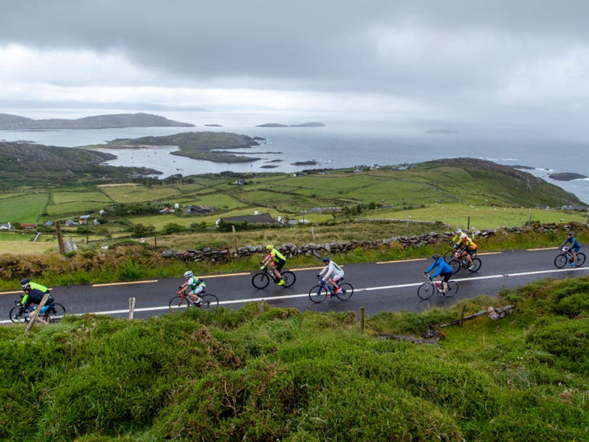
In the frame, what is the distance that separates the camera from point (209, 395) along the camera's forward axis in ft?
17.8

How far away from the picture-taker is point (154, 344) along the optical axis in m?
7.05

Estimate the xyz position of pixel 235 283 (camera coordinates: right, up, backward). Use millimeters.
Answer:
(-2310, -2509, -15287)

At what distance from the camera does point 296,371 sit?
576 centimetres

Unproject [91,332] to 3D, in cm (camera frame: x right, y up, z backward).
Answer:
(-410, -228, -804)

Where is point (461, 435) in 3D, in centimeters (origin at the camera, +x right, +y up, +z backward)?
(208, -265, -453)

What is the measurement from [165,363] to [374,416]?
3.76 metres

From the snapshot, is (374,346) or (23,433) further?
(374,346)

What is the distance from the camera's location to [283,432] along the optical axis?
480 centimetres

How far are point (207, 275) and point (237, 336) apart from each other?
874cm

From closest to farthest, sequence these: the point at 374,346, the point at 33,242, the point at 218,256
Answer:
the point at 374,346 < the point at 218,256 < the point at 33,242

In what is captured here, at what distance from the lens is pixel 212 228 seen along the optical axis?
4451 cm

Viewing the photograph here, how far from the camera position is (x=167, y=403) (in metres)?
6.03

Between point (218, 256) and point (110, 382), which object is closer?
point (110, 382)

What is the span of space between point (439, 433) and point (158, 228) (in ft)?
187

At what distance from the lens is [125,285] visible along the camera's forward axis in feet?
50.5

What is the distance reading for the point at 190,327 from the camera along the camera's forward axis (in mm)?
7718

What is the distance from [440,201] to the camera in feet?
224

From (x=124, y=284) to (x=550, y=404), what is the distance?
14.6 metres

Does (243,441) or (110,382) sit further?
(110,382)

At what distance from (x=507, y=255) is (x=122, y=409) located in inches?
709

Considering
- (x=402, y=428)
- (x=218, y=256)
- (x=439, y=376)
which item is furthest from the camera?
(x=218, y=256)

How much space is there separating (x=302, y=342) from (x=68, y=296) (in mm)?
10794
